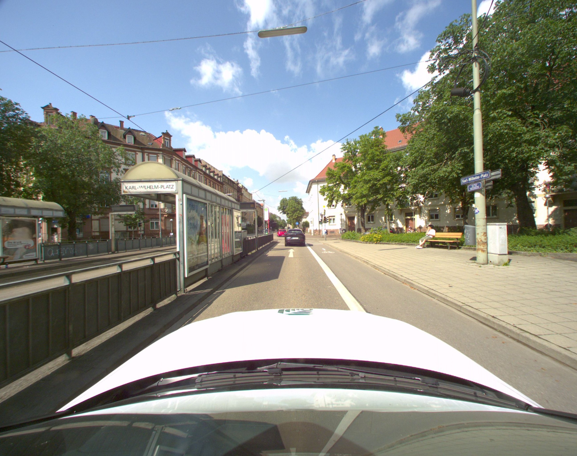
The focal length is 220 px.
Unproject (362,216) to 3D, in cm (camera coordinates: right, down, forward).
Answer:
(1085, -152, 3369)

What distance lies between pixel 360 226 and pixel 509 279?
32.8m

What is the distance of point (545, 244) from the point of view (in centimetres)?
809

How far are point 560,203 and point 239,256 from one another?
101 feet

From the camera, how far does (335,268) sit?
26.4 ft

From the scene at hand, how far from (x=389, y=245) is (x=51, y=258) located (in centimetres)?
1909

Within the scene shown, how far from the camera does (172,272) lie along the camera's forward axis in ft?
14.8

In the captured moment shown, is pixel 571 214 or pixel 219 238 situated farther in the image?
pixel 571 214

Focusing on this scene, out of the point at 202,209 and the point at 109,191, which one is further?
the point at 109,191

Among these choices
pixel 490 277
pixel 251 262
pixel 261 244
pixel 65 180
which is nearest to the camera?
pixel 490 277

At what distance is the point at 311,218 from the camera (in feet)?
152

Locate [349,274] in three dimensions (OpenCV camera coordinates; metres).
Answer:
(1.85, 1.51, 6.99)

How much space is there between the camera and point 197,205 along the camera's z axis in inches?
222

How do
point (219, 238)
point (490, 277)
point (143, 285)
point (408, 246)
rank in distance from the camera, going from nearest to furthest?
point (143, 285) < point (490, 277) < point (219, 238) < point (408, 246)

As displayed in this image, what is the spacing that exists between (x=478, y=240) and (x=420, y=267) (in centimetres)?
204

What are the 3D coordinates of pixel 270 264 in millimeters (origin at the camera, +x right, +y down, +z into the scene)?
(-961, 1582, 9231)

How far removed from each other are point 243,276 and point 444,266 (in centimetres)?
664

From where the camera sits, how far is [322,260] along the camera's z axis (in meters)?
10.1

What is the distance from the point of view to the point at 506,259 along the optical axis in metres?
6.87

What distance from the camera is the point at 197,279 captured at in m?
5.58

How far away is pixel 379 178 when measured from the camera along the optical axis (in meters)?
19.6

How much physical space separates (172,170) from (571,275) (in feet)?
32.6

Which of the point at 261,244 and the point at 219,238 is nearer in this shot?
the point at 219,238
